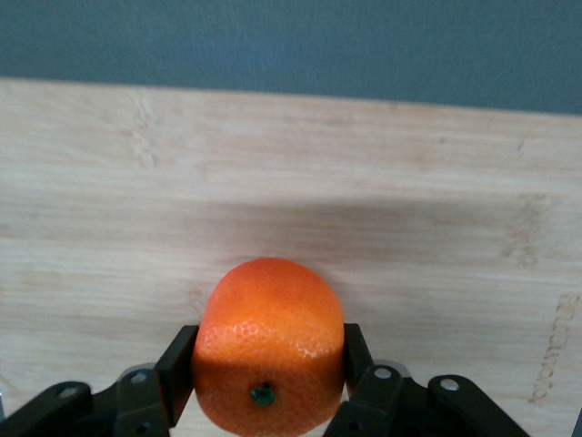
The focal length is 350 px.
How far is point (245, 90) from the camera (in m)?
0.161
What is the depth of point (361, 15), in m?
0.156
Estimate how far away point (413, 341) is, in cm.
18.4
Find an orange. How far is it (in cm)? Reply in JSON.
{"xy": [267, 373], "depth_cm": 12.3}
